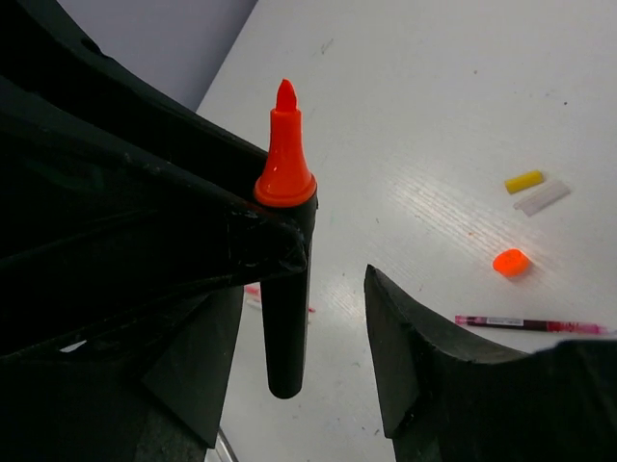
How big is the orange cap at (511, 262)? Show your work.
True size ≈ 2.4 cm
Edges: (502, 273), (521, 252)
Size in the image = √((521 − 502)² + (273 − 252)²) = 28 px
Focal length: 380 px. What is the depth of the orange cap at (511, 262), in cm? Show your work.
Distance from the camera = focal length × true size / size in the image = 380 × 2.4 / 28 = 32.6 cm
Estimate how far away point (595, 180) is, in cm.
32.2
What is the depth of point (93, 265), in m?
0.087
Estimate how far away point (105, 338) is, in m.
0.079
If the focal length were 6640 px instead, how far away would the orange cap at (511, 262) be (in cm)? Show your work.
Distance from the camera = focal length × true size / size in the image = 6640 × 2.4 / 28 = 569.1 cm
